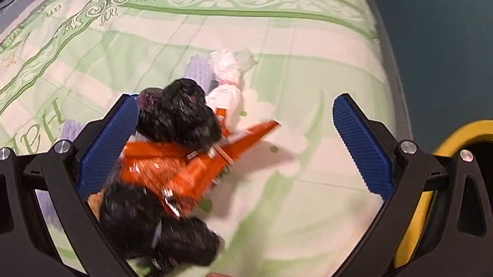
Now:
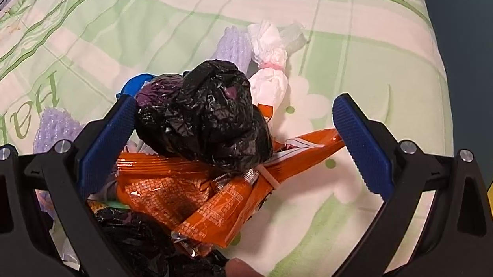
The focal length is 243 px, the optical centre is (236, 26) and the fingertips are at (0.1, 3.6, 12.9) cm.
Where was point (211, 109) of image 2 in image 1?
[182, 109]
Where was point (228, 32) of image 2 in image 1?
[193, 59]
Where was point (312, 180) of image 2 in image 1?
[260, 161]
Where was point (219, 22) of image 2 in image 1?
[188, 51]
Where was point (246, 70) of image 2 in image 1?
[208, 86]
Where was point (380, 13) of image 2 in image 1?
[318, 34]
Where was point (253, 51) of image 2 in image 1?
[214, 72]
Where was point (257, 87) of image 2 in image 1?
[216, 97]
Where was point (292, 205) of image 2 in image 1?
[248, 180]
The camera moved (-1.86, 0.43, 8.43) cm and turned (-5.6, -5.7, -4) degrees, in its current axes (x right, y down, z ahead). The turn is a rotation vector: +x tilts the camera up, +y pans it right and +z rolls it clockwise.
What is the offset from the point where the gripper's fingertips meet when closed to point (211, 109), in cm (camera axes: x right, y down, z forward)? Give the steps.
Match in image 1: (182, 109)
Lens distortion: too large to triangulate
Depth by eye ≈ 10.6 cm
Right of the camera ≈ -1.1 cm
Down from the camera ≈ 3.8 cm
Offset = (right, down, depth) - fingertips = (-1.1, 3.8, 10.6) - (0.1, 3.6, 12.9) = (-1.2, 0.2, -2.3) cm
Between the fingers? yes
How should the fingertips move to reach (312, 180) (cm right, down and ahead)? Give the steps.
Match in image 1: (260, 161)
Lens distortion: too large to triangulate
Depth by eye ≈ 15.2 cm
Right of the camera ≈ 5.8 cm
Down from the camera ≈ 11.8 cm
Offset = (right, down, depth) - fingertips = (5.8, 11.8, 15.2) - (0.1, 3.6, 12.9) = (5.7, 8.2, 2.3) cm
Between the fingers? no
